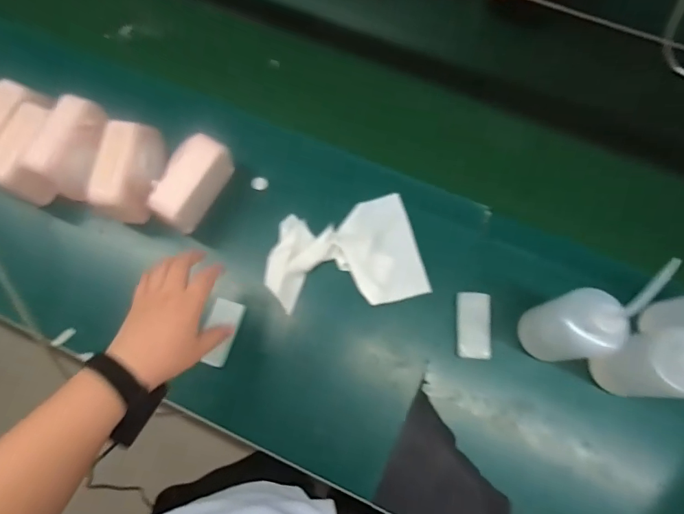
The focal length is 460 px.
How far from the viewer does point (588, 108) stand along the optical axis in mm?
651

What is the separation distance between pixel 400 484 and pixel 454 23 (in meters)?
0.738

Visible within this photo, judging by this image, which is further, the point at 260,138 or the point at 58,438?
the point at 260,138

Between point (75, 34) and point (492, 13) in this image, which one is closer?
point (492, 13)

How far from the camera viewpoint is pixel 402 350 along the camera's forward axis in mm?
635

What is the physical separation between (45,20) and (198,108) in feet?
2.247

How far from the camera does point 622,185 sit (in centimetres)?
61.2

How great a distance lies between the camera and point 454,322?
2.075ft

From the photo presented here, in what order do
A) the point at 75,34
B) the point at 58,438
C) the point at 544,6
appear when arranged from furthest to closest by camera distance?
the point at 75,34
the point at 544,6
the point at 58,438

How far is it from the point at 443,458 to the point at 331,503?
25.6 centimetres

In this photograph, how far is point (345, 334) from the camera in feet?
2.185

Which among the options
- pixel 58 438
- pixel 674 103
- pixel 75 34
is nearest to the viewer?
pixel 58 438

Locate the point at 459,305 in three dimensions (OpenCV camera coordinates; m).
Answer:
(0.163, 0.068, 0.636)

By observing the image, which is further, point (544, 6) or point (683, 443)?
point (544, 6)

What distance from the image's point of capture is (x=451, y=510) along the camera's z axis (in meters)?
0.577

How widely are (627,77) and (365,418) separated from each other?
1.910 ft

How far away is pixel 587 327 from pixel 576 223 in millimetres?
215

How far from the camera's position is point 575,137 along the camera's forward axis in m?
0.664

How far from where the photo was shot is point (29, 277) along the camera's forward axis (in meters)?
0.617

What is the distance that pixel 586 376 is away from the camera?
0.603 m

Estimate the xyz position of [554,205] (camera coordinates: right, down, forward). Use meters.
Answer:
(0.311, -0.075, 0.666)

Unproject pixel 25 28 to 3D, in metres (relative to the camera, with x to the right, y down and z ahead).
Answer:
(-0.731, -0.528, 1.053)

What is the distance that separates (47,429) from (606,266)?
2.143 feet
